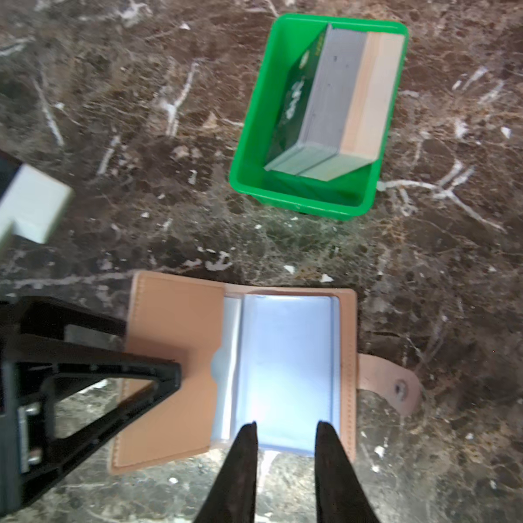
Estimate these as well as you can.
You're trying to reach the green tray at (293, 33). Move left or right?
Right.
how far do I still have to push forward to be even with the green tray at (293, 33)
208 millimeters.
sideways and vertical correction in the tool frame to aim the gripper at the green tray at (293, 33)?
Right: 11 millimeters, then up: 138 millimeters.
